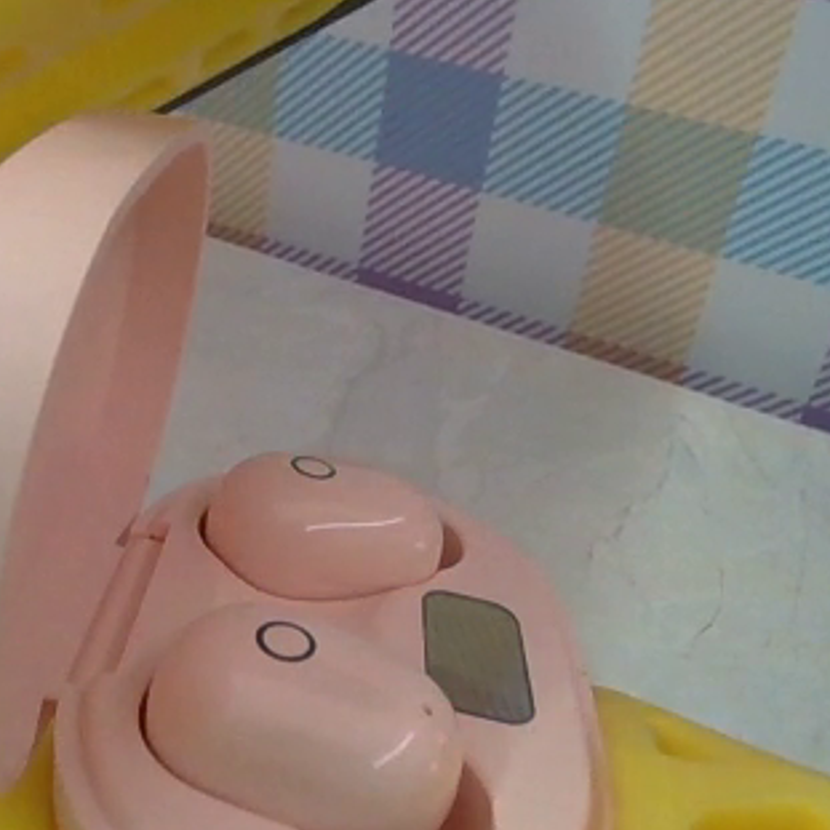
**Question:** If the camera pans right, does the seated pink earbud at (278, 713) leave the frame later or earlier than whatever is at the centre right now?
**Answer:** Earlier.

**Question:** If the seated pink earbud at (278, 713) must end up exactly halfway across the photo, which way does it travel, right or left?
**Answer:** Right.

